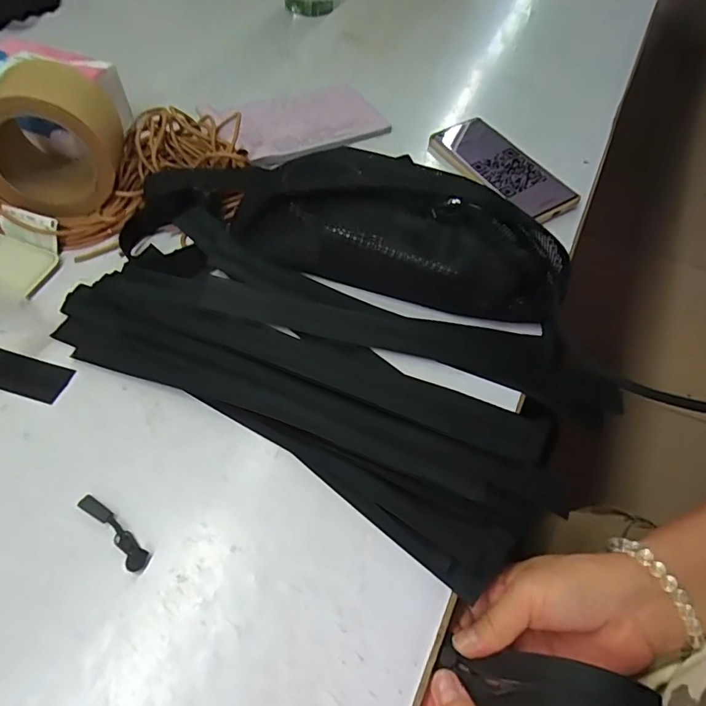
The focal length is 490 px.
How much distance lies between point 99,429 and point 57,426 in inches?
1.17

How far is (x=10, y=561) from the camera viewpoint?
0.30 metres

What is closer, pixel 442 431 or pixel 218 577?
pixel 218 577

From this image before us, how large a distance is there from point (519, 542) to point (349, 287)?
23.8 cm

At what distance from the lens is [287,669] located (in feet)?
0.92

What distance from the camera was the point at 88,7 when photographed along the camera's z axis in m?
0.69

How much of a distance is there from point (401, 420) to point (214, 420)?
136 millimetres

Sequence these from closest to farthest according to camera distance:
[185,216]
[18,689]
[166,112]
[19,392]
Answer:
1. [18,689]
2. [19,392]
3. [185,216]
4. [166,112]

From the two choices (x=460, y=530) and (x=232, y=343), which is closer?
(x=460, y=530)

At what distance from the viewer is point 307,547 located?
319 mm

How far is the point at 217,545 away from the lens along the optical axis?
1.028ft

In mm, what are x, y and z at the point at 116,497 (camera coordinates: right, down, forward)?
(-156, 95, 324)

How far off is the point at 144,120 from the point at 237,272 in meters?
0.21

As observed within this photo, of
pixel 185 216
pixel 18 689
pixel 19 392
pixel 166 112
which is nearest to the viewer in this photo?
pixel 18 689

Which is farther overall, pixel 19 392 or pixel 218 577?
pixel 19 392

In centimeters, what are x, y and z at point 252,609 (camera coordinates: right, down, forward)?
(-6.0, 15.4, 29.6)

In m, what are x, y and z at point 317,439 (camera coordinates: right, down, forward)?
(-0.025, 0.060, 0.341)

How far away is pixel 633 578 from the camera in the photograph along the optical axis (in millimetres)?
284

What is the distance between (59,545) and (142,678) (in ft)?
0.32

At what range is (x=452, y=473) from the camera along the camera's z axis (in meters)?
0.34

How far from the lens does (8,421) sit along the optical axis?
0.35 metres

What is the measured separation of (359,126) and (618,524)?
496 millimetres

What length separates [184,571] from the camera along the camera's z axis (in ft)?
1.00
